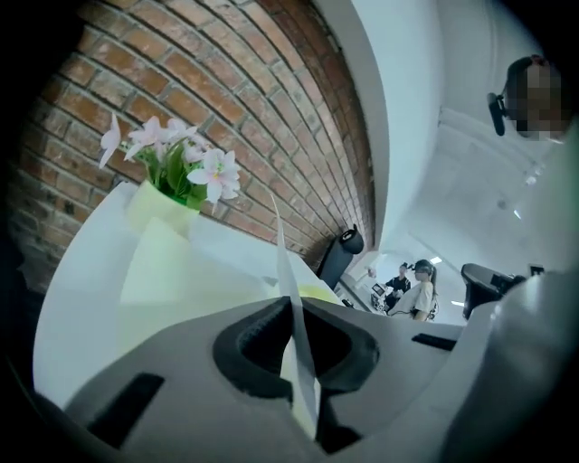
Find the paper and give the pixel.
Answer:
[288,272]

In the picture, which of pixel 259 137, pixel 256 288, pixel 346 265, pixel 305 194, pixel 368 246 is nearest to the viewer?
pixel 256 288

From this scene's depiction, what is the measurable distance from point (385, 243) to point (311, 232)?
2.362 m

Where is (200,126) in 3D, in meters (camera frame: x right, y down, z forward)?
(-0.202, -0.238, 0.233)

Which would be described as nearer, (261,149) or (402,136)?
(261,149)

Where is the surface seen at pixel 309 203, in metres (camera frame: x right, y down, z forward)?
(0.096, -0.121, 0.615)

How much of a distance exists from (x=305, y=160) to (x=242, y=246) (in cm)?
37.1

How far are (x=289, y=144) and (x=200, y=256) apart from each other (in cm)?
39.9

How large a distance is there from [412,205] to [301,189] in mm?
2950

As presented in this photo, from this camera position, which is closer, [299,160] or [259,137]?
[259,137]

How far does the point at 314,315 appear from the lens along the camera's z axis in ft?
0.259

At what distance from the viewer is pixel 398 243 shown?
7.243 feet

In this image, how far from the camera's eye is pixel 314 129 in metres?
0.400

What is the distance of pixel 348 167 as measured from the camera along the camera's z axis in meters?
0.623

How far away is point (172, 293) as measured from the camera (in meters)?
0.149

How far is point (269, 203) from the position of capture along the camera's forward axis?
1.589 feet

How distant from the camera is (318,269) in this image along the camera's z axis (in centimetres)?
85.3

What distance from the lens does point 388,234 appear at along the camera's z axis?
1.939 m
